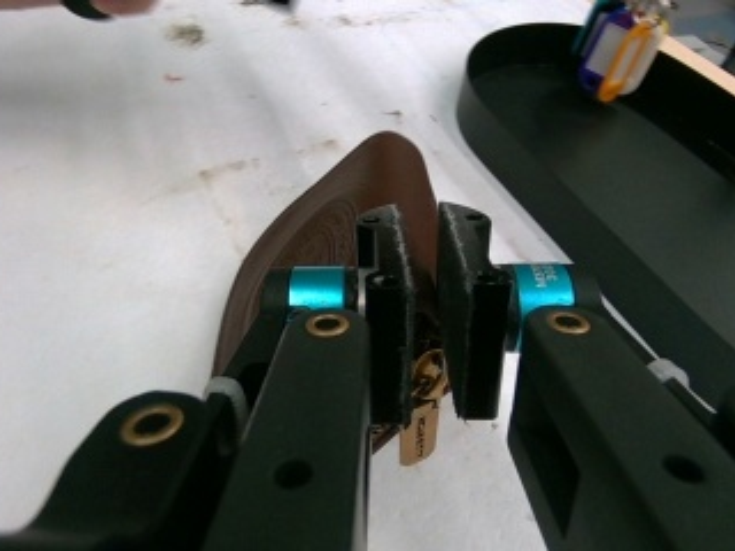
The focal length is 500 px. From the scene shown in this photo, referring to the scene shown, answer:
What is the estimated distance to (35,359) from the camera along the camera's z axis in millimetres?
183

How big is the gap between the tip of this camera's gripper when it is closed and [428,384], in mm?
24

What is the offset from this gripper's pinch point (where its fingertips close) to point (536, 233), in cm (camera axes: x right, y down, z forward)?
(7.2, -2.7, 13.3)

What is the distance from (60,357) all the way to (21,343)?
0.017 metres

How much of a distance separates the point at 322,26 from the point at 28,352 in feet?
0.936

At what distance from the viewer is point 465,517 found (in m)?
0.161

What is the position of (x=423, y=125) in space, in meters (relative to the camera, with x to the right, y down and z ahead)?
(0.033, -0.089, 0.294)

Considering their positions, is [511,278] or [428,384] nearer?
[511,278]

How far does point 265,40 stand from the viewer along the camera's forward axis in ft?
1.108

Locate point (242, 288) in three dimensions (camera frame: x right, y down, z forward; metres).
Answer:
(-0.048, 0.005, 0.192)

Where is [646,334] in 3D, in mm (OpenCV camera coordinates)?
(118, 25, 208)

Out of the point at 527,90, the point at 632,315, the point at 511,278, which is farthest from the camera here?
the point at 527,90

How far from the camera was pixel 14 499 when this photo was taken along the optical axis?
154 mm

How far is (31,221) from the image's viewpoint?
0.729 feet

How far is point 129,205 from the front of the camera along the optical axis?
0.766 ft

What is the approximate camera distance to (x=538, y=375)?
0.071 meters

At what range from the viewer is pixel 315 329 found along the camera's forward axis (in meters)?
0.074

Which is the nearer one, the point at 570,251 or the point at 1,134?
the point at 570,251

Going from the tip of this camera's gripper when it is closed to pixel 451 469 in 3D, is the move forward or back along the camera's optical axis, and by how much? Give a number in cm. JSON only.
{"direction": "forward", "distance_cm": 5.8}

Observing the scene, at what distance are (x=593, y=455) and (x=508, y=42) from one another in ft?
1.072

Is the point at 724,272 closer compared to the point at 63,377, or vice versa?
the point at 63,377

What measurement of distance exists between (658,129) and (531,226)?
5.49 inches

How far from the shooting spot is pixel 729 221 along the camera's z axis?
0.263 metres

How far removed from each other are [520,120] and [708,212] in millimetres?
117

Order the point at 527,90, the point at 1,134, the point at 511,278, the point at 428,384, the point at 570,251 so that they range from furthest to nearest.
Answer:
the point at 527,90
the point at 1,134
the point at 570,251
the point at 428,384
the point at 511,278

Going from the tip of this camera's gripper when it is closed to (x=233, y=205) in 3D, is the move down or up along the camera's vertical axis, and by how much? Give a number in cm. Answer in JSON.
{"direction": "up", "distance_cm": 4.0}

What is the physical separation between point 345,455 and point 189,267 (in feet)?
0.593
